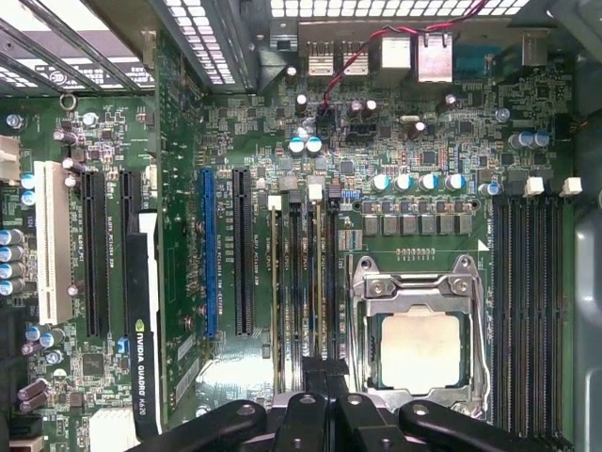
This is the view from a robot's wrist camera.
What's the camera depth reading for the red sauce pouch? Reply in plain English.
This image doesn't seem to have a red sauce pouch in it.
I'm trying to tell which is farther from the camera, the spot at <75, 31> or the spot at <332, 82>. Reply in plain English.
The spot at <332, 82> is deeper.
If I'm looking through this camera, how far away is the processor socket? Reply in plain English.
Its depth is about 8.0 inches.
